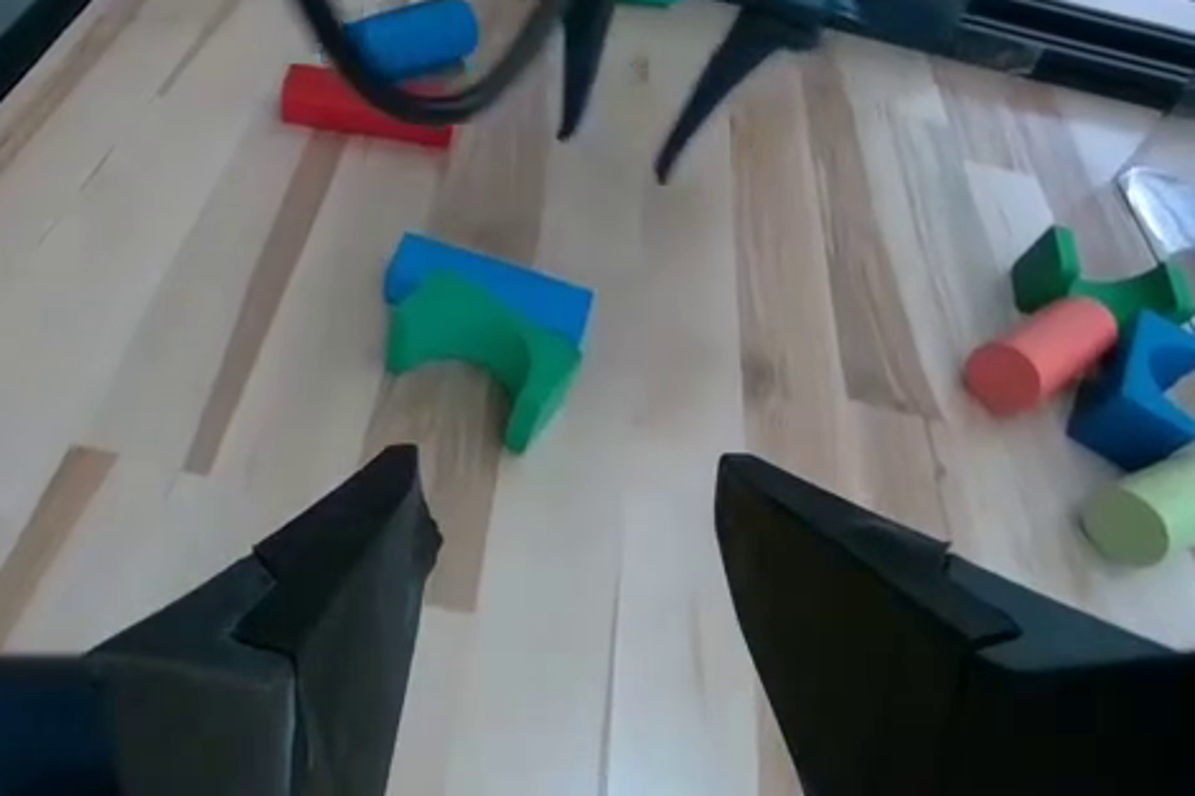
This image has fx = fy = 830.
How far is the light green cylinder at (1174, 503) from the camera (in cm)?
27.4
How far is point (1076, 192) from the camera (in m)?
0.444
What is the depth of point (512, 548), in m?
0.261
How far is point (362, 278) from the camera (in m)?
0.318
